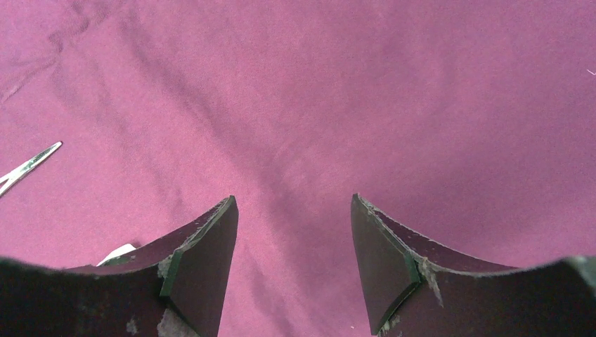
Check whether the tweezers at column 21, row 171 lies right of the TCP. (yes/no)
No.
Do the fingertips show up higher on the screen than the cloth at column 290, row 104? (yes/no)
No.
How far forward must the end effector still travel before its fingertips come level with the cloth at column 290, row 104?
0.071 metres.
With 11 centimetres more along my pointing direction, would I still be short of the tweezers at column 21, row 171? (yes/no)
No.
